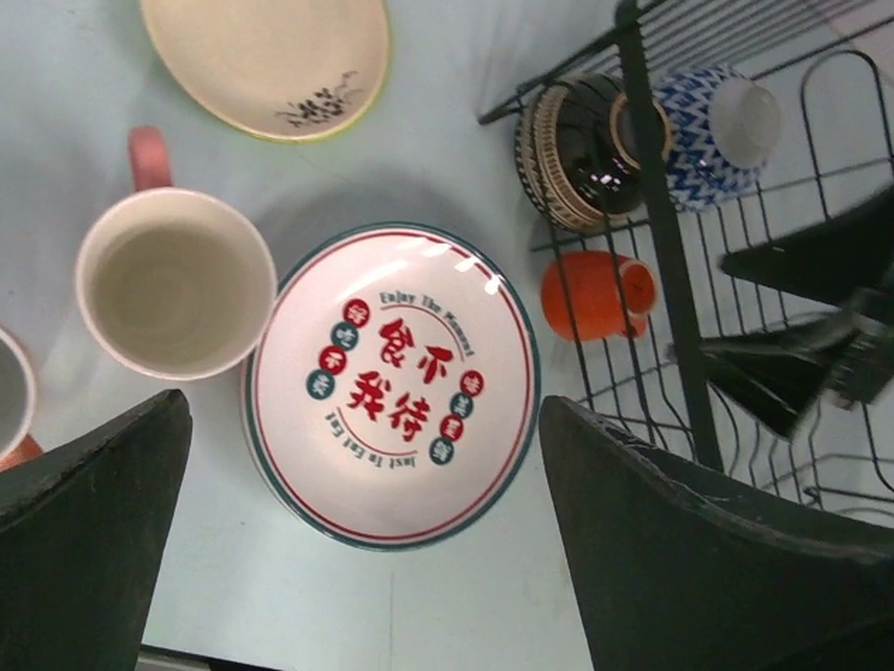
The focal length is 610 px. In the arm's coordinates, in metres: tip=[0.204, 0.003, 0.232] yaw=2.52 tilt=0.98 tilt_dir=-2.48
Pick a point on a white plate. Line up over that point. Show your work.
White plate: at (275, 55)
Spot straight below the gripper: (214, 378)
Offset right in the image ≈ 0.033 m
Offset up in the image ≈ 0.196 m
Image right, in the arm's axes = (cos(yaw), sin(yaw)) = (cos(2.52), sin(2.52)) = (-0.813, 0.582)
Image up, in the arm's axes = (-sin(yaw), cos(yaw)) = (-0.582, -0.813)
Move = offset right * image right + offset up * image up = 0.033 * (-0.813, 0.582) + 0.196 * (-0.582, -0.813) = (-0.141, -0.140) m
New position = tip + move = (0.204, 0.003) + (-0.141, -0.140) = (0.063, -0.137) m
Distance to move = sqrt((-0.141)^2 + (-0.140)^2) = 0.199 m
Lined up already (within 0.02 m)? 0.199 >= 0.02, so no
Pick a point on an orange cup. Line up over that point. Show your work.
Orange cup: at (587, 310)
Spot straight below the gripper: (214, 378)
Offset right in the image ≈ 0.228 m
Offset up in the image ≈ 0.042 m
Image right, in the arm's axes = (cos(yaw), sin(yaw)) = (cos(2.52), sin(2.52)) = (-0.813, 0.582)
Image up, in the arm's axes = (-sin(yaw), cos(yaw)) = (-0.582, -0.813)
Move = offset right * image right + offset up * image up = 0.228 * (-0.813, 0.582) + 0.042 * (-0.582, -0.813) = (-0.210, 0.099) m
New position = tip + move = (0.204, 0.003) + (-0.210, 0.099) = (-0.006, 0.102) m
Distance to move = sqrt((-0.210)^2 + 0.099^2) = 0.232 m
Lined up already (within 0.02 m)? 0.232 >= 0.02, so no
